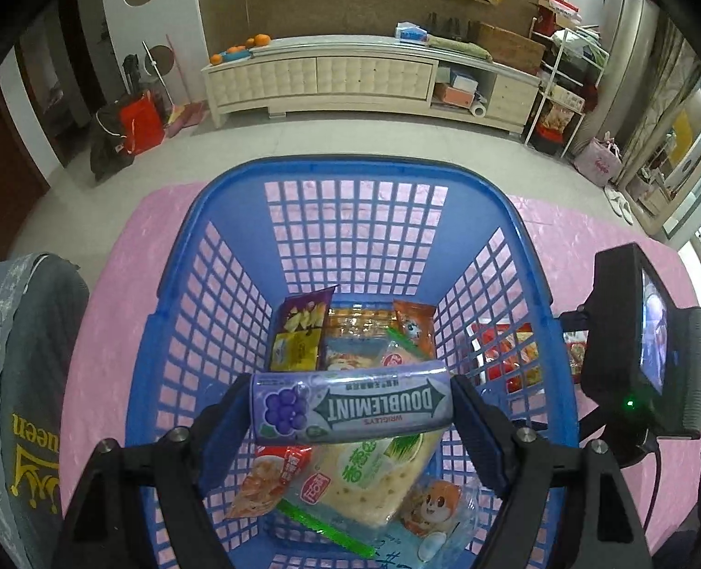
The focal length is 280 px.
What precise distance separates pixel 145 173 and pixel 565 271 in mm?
1650

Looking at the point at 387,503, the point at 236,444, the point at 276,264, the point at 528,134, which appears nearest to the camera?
the point at 236,444

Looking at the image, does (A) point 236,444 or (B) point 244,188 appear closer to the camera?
(A) point 236,444

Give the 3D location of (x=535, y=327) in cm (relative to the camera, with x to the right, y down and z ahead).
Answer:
(8.3, 1.8, 10.6)

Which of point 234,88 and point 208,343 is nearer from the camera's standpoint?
point 208,343

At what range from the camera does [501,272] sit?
139 millimetres

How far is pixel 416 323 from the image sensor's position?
21.1cm

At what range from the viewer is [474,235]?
161 millimetres

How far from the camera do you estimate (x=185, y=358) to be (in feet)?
0.38

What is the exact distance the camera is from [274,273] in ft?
0.69

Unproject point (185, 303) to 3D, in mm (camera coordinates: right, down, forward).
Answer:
(-77, 8, 116)

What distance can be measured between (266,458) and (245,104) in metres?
1.53

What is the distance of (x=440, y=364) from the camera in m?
0.10

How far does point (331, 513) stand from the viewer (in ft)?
0.38

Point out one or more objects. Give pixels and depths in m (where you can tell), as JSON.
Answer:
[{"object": "red bag", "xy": [139, 122], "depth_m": 1.054}, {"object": "long cream cabinet", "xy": [347, 78], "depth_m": 1.080}, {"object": "grey garment", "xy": [19, 382]}, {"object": "purple Doublemint gum pack", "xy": [353, 410], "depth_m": 0.094}, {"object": "blue lattice basket", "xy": [347, 168], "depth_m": 0.149}, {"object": "green cracker pack", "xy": [374, 475], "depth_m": 0.127}]

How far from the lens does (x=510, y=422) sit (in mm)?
73

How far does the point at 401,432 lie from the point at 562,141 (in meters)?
1.85

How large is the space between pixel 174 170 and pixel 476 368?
143.0 cm
